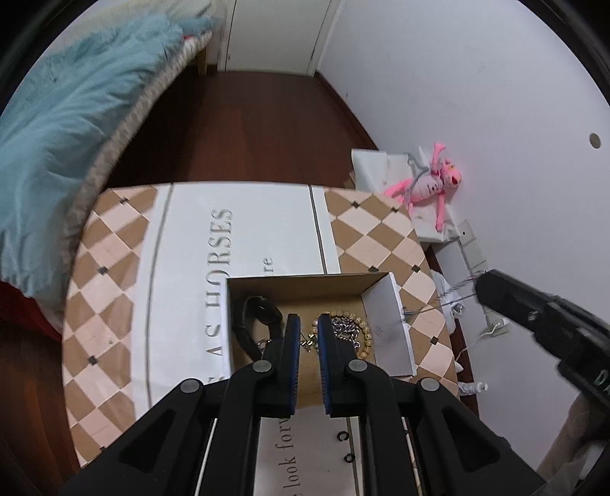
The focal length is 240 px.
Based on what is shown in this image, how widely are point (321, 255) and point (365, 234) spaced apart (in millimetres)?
88

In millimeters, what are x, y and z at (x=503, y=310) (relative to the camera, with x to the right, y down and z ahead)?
(102, 26, 87)

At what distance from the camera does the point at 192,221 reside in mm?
294

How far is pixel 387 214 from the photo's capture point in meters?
0.39

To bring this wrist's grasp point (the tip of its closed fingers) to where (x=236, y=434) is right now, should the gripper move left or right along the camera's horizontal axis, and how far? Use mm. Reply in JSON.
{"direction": "left", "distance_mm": 18}

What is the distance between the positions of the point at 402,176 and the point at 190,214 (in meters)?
0.85

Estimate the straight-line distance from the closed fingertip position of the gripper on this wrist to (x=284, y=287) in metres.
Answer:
0.11

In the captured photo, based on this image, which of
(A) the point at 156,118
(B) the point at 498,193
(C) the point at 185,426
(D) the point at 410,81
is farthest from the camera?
(A) the point at 156,118

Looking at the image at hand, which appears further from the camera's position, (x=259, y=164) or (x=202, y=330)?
(x=259, y=164)

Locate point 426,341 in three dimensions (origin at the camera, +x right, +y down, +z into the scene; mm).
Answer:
(176, 120, 297)

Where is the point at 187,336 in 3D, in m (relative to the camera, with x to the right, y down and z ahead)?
(-0.133, 0.086, 0.227)

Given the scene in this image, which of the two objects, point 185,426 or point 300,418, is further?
point 300,418

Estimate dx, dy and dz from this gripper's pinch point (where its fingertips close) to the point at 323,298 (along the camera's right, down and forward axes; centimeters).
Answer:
(2.1, 1.3, 15.6)

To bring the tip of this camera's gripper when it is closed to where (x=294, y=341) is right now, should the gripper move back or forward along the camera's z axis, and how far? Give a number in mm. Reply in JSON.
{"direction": "back", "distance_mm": 32}

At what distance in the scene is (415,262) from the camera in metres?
0.36

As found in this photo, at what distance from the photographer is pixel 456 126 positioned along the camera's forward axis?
0.66m

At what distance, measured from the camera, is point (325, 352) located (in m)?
0.09

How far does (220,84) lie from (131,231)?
5.817ft

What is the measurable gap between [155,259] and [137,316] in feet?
0.25

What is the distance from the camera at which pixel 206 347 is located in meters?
0.23

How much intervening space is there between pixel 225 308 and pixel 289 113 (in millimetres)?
1489

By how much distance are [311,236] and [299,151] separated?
37.50 inches

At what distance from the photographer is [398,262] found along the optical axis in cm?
35.1

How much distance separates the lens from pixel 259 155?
3.412ft

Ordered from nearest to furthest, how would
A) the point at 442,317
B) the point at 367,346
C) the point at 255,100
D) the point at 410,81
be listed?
the point at 367,346 → the point at 442,317 → the point at 410,81 → the point at 255,100

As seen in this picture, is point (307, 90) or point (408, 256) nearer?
point (408, 256)

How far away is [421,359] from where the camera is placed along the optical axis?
282 millimetres
